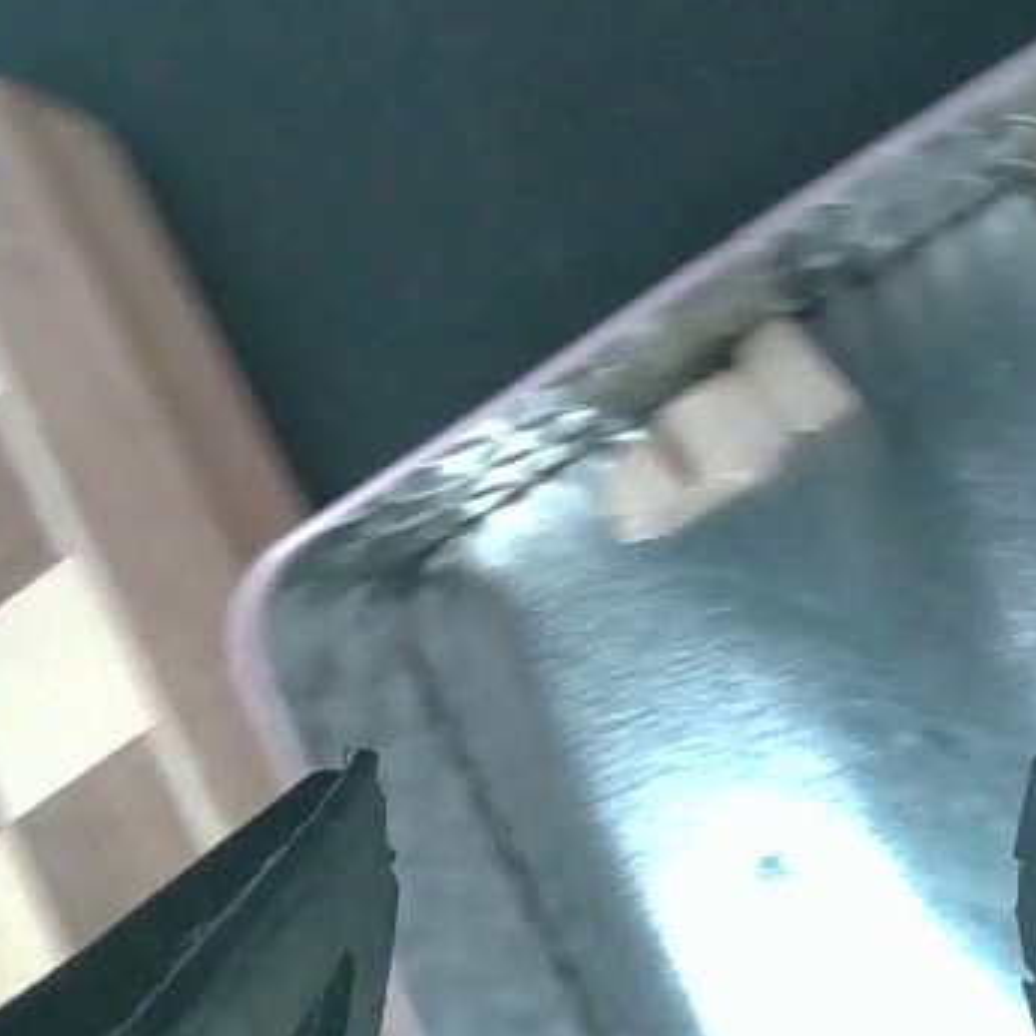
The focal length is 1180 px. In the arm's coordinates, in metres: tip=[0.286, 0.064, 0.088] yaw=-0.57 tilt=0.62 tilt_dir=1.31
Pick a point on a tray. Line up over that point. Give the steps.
Tray: pixel (705, 771)
Going straight down, the gripper lands at: (817, 718)
Offset right in the picture ≈ -0.018 m
Offset up in the picture ≈ -0.008 m
Picture right, in the arm's axes = (cos(yaw), sin(yaw)) = (cos(-0.57), sin(-0.57)) = (0.842, -0.540)
Picture up, in the arm's axes = (-sin(yaw), cos(yaw)) = (0.540, 0.842)
Move = offset right × picture right + offset up × picture up = -0.018 × (0.842, -0.540) + (-0.008) × (0.540, 0.842) = (-0.019, 0.003) m
New position = tip + move = (0.286, 0.064) + (-0.019, 0.003) = (0.267, 0.067) m
Length of the move = √((-0.019)² + 0.003²) = 0.019 m
Lined up before moving (within 0.02 m)? 0.019 < 0.02, so yes
